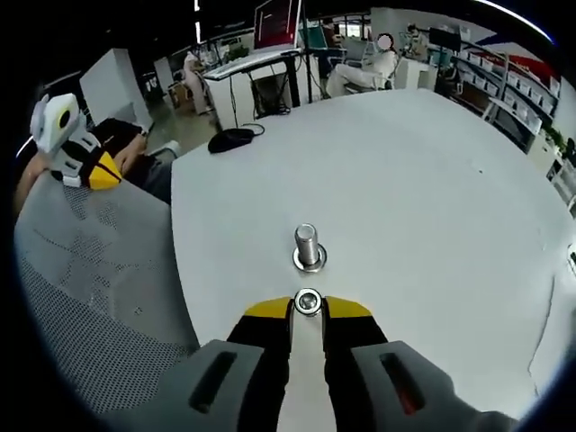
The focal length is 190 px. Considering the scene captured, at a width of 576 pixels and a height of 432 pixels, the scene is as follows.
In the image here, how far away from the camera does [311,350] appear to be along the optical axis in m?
0.155

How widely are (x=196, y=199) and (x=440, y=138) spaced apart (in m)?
0.589

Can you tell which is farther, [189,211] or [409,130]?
[409,130]

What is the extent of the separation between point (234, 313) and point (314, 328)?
90 millimetres

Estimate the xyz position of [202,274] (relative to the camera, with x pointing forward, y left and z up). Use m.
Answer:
(0.218, 0.127, -0.078)

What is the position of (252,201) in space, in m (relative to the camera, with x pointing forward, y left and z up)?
(0.287, 0.072, 0.021)

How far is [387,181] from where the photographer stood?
0.286 m

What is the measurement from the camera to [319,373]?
139 millimetres

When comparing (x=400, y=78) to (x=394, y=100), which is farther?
(x=400, y=78)

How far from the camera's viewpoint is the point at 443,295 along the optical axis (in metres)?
0.166

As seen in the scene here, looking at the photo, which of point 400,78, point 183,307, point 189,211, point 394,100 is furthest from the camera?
point 400,78

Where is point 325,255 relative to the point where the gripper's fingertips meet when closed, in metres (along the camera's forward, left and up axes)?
(0.072, -0.016, 0.012)

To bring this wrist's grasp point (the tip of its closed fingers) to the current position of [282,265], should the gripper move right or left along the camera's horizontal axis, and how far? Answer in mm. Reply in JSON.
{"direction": "left", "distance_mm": 31}

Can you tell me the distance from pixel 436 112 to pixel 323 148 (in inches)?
21.05

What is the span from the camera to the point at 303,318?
0.583 feet

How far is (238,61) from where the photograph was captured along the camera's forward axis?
0.478 m

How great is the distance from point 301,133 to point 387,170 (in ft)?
0.687

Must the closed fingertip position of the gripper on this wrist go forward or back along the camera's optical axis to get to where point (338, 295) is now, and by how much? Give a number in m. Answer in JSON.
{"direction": "forward", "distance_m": 0.061}

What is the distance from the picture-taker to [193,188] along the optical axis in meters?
0.328

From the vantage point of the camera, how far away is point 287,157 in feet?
1.147

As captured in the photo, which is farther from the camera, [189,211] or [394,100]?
[394,100]

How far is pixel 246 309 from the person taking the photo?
18.7 centimetres

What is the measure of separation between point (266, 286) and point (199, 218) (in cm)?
16.4

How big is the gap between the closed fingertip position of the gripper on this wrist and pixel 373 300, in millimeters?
94

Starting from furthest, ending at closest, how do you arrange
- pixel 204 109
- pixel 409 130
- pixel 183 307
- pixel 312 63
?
pixel 204 109 > pixel 312 63 > pixel 409 130 > pixel 183 307

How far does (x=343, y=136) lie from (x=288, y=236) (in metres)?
0.265

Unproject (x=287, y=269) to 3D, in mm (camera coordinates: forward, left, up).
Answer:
(214, 14, -63)
